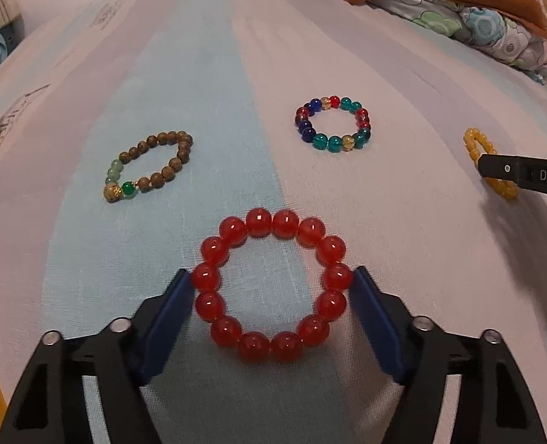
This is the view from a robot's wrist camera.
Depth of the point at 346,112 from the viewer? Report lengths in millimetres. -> roughly 193 millimetres
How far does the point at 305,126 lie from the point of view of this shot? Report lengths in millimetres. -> roughly 171 millimetres
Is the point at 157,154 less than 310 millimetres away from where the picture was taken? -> yes
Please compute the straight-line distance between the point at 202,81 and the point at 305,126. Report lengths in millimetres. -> roughly 124 millimetres
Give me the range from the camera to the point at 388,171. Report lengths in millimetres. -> roughly 158 millimetres
